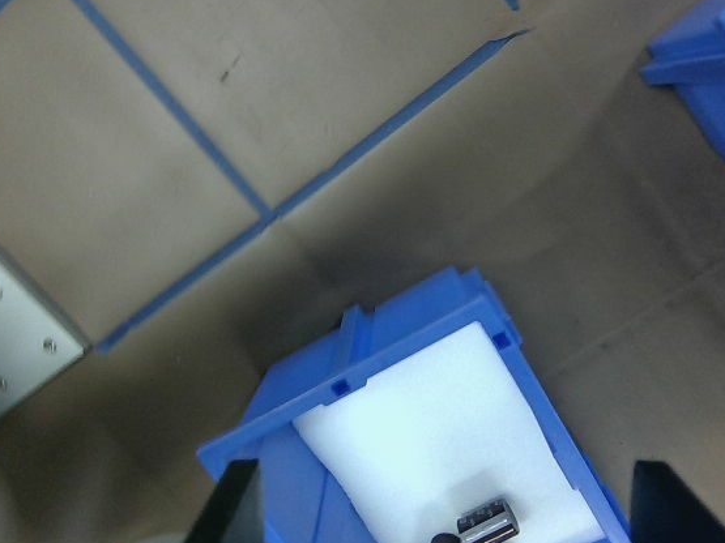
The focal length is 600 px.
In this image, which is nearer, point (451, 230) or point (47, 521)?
point (451, 230)

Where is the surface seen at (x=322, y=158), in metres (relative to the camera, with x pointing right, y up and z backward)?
(-0.030, 0.084, -0.452)

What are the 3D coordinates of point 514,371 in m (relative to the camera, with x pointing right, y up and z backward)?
(0.086, -0.056, -0.337)

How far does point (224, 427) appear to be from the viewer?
0.516 m

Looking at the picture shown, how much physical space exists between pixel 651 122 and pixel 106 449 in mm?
513

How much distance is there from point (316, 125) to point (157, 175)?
0.417 ft

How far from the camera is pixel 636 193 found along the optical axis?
0.442 metres

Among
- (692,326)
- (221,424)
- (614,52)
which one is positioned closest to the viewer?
(614,52)

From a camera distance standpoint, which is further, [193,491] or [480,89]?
[193,491]

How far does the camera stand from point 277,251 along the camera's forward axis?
18.61 inches

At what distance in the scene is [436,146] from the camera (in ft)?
1.456

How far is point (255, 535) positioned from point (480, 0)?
0.387m

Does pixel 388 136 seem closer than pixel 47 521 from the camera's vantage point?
Yes

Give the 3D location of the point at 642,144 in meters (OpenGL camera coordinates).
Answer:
(0.203, 0.093, -0.433)

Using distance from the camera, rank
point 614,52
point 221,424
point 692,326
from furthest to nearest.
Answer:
point 221,424
point 692,326
point 614,52

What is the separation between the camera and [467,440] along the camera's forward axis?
0.488 meters

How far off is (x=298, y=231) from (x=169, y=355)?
152mm

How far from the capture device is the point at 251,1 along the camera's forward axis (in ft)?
1.402

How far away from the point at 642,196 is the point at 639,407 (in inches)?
6.85

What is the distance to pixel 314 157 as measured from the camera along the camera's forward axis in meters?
0.452

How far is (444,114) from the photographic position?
1.435 ft

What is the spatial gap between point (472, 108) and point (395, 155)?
0.065 m

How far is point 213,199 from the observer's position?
1.527 ft
